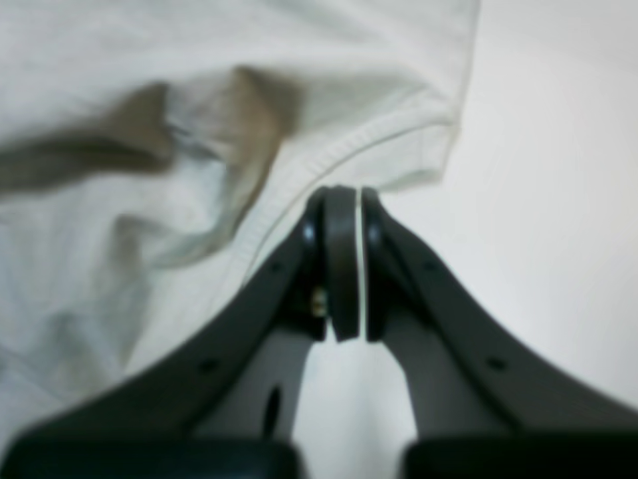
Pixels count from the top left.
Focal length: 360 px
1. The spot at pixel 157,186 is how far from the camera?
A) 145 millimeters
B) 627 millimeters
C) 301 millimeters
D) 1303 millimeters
A
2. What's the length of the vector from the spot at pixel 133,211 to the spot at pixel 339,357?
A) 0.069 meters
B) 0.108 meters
B
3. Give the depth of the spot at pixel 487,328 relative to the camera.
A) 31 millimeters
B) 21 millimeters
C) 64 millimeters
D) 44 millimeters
C
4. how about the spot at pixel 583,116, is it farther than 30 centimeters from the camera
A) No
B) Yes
A
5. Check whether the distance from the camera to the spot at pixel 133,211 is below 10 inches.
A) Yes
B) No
A
